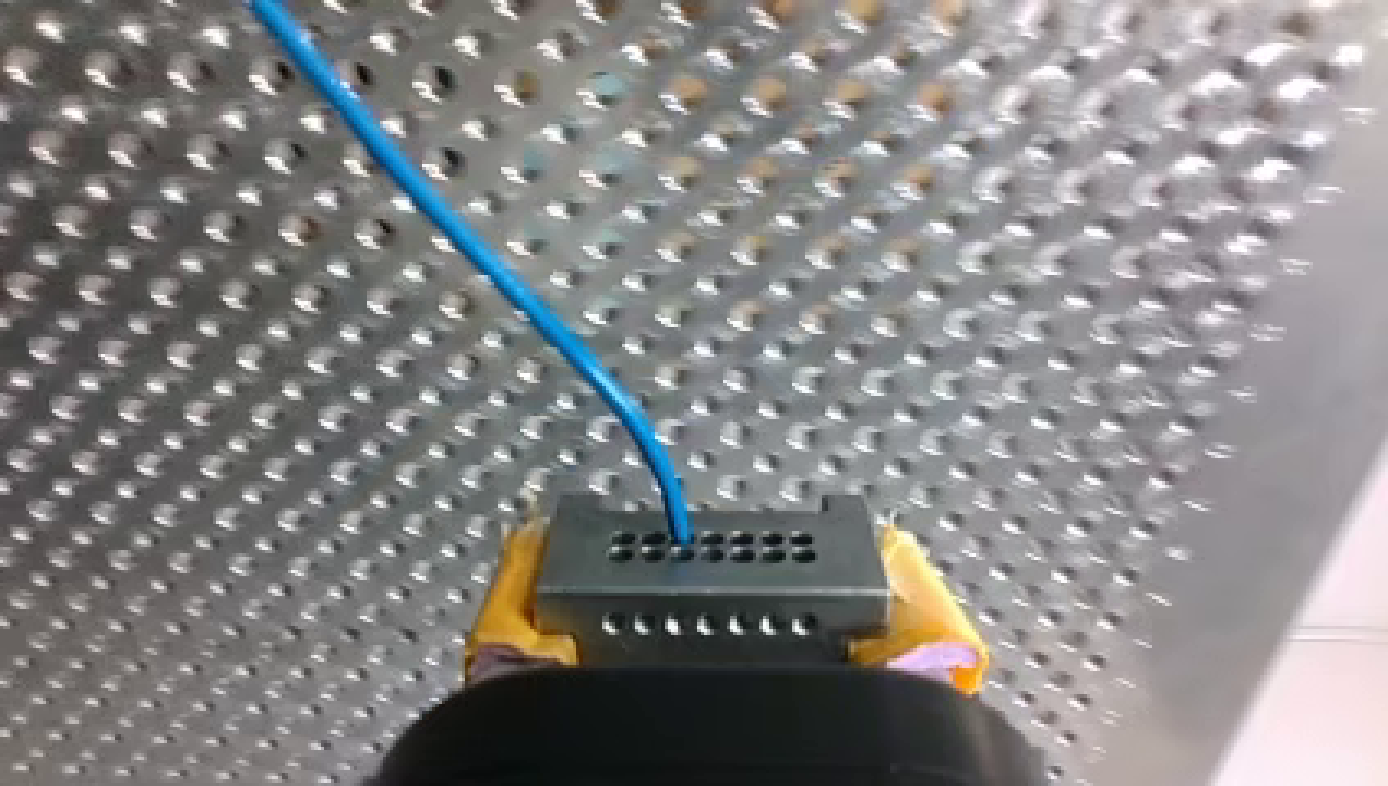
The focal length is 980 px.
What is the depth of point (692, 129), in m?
0.249
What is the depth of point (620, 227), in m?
0.265
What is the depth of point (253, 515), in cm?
32.6
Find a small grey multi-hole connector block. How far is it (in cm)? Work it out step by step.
Pixel: (754, 597)
Edges: (538, 579), (885, 579)
Span in the image = 885 - 538 = 347 px
Physical span ~ 4.1 cm
Depth = focal length * physical span / span in the image = 980 * 4.1 / 347 = 11.6 cm
